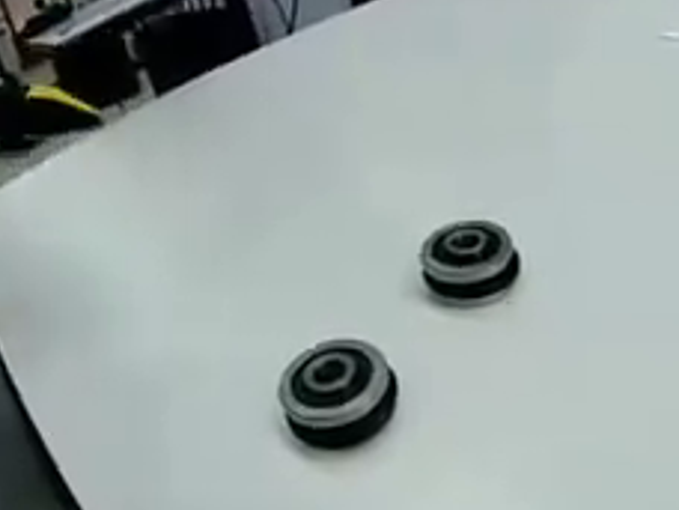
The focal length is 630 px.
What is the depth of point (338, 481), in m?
0.214
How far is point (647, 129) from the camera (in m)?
0.363
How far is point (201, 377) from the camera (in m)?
0.277
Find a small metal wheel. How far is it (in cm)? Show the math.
Pixel: (338, 386)
Opposite edges: (286, 420), (393, 366)
Size in the image = √((393 − 286)² + (420 − 366)²) = 120 px
Physical size ≈ 4.4 cm
Distance = focal length × physical size / size in the image = 630 × 4.4 / 120 = 23.1 cm
